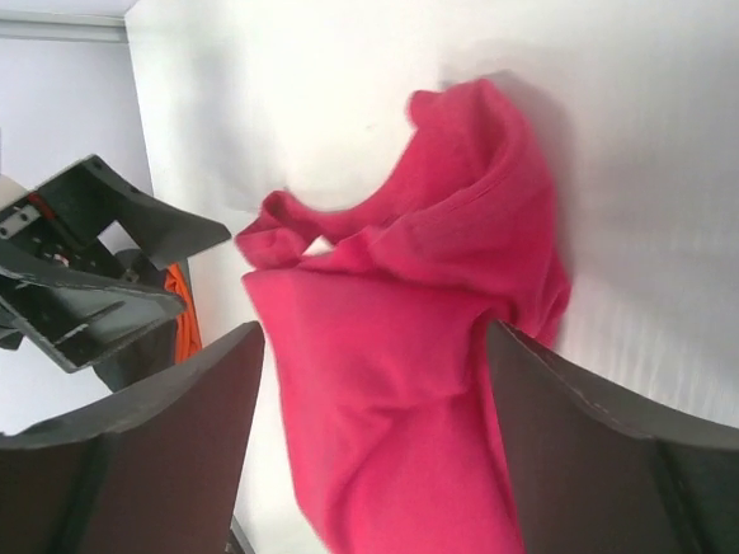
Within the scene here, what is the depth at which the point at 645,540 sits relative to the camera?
64mm

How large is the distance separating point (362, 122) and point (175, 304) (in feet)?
0.53

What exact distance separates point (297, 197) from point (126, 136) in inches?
21.85

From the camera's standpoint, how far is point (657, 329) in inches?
5.91

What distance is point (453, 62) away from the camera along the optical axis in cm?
19.9

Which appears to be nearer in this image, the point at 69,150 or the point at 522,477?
the point at 522,477

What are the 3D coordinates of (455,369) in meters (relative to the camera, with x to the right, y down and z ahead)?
(0.031, 0.033, 0.179)

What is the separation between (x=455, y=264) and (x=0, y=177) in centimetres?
33.1

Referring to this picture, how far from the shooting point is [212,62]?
0.43m

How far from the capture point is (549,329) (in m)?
0.18

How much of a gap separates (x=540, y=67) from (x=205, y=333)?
1.874 feet

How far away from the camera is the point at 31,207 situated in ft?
1.09

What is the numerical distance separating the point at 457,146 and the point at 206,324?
518 mm

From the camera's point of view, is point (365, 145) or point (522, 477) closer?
point (522, 477)

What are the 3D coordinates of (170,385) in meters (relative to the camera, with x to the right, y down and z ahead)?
(-0.038, 0.020, 0.094)

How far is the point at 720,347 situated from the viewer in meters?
0.14

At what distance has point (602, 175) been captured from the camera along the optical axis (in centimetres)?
15.5

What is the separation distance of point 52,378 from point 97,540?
34.31 inches

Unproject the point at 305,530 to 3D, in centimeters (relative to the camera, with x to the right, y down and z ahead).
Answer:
(-6.2, 24.4, 47.8)

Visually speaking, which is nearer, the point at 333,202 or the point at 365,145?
the point at 365,145

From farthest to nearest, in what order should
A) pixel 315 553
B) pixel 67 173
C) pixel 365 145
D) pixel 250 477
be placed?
1. pixel 250 477
2. pixel 315 553
3. pixel 67 173
4. pixel 365 145

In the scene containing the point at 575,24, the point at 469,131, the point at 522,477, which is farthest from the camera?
the point at 469,131

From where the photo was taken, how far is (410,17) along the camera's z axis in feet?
0.70
